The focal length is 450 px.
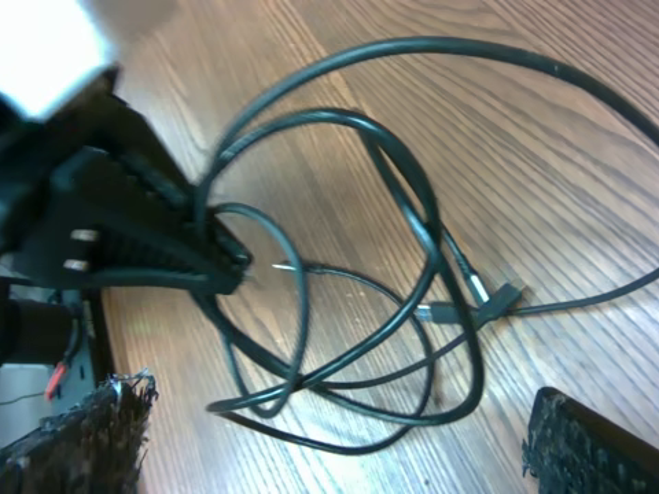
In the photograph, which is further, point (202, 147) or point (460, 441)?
point (202, 147)

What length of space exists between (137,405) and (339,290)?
0.262 m

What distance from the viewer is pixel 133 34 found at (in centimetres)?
64.4

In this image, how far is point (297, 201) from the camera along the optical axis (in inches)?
15.63

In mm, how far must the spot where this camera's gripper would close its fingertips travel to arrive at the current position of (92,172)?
115

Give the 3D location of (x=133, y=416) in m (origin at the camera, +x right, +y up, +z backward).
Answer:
(-0.039, -0.034, -0.091)

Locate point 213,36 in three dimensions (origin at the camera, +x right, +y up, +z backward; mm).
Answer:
(-138, 253, -535)

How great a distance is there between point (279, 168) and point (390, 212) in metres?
0.129

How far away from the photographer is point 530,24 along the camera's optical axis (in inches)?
12.63

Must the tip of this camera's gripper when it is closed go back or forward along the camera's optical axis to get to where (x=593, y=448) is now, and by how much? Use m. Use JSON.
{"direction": "back", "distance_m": 0.023}

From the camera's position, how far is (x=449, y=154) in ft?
1.080

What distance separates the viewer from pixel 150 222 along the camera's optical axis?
0.163 m

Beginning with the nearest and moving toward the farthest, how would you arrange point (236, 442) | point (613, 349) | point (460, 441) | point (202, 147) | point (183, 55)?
point (613, 349) < point (460, 441) < point (236, 442) < point (202, 147) < point (183, 55)

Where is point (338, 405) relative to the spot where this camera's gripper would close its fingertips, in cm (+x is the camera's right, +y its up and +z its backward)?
(0.4, -8.0, -22.8)

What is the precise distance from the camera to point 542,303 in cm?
27.0

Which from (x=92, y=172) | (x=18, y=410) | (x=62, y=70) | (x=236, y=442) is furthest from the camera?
(x=18, y=410)

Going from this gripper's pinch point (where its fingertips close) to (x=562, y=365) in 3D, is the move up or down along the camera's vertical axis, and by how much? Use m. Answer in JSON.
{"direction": "down", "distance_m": 0.035}

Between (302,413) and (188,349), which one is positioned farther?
(188,349)

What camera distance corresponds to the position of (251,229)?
41.7 cm

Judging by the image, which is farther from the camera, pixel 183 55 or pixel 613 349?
pixel 183 55

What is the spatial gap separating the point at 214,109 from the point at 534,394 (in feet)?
1.373

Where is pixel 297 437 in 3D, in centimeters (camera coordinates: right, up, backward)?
(-2.4, -14.2, -33.5)

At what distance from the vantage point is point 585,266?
10.33 inches

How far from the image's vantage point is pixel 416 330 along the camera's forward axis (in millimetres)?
307

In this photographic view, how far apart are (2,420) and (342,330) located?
2192 mm

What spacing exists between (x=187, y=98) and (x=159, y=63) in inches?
3.92

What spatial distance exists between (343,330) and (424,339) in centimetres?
6.5
